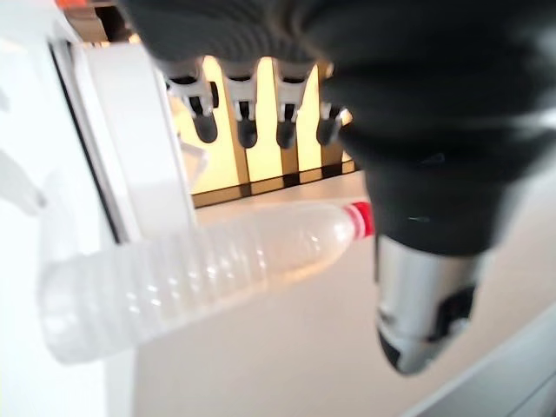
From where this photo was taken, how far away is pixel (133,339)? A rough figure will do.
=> roughly 15 cm
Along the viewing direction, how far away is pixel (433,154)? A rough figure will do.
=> roughly 6 cm
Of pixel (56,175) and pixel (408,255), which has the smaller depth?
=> pixel (408,255)
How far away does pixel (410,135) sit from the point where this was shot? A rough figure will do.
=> roughly 6 cm
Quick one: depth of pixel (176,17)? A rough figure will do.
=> roughly 7 cm
